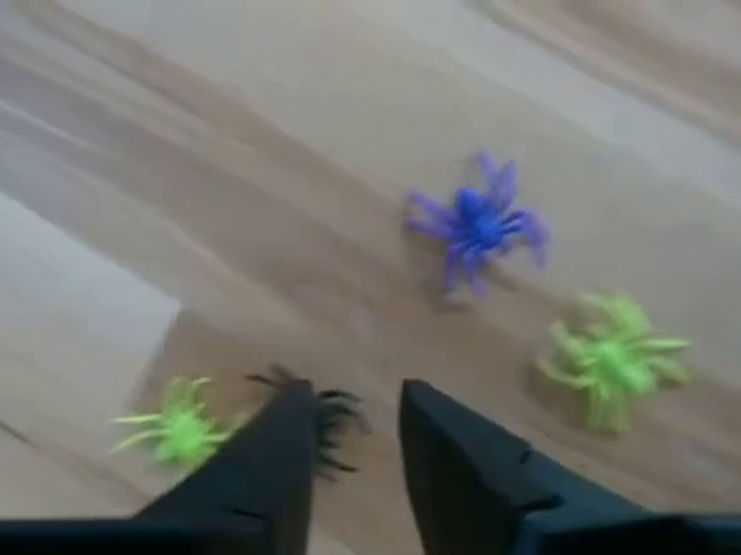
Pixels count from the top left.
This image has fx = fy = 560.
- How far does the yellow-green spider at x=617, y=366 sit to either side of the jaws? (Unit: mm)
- 64 mm right
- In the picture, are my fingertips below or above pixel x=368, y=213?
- below
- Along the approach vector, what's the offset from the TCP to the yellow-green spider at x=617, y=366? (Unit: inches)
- approx. 0.9 in
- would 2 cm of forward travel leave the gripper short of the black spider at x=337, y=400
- yep
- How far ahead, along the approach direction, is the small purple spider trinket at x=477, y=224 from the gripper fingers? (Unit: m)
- approx. 0.039 m
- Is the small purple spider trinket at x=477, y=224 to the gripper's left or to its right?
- right
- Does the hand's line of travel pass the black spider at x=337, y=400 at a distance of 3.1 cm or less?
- yep
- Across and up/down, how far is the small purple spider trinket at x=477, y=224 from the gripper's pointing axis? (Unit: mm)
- 31 mm right; 27 mm up
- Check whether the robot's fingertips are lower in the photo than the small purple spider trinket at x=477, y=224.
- yep
